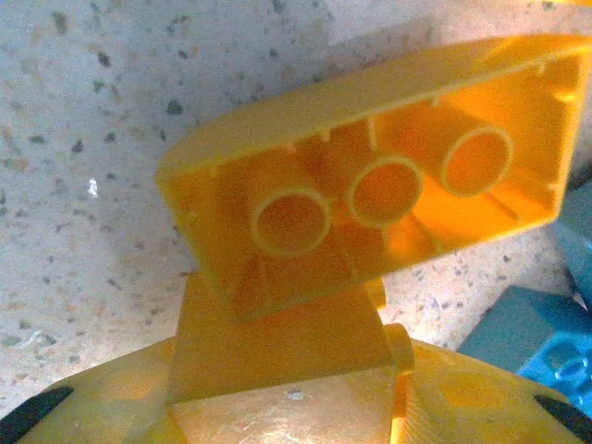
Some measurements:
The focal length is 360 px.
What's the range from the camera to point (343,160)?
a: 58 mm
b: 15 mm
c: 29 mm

a

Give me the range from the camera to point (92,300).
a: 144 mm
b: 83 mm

b

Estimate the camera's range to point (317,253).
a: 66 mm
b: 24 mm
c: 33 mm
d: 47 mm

a

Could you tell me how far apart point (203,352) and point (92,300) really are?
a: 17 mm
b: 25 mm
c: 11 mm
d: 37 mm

d

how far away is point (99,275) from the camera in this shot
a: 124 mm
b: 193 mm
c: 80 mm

c

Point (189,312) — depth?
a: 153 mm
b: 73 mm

b

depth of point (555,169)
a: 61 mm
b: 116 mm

a

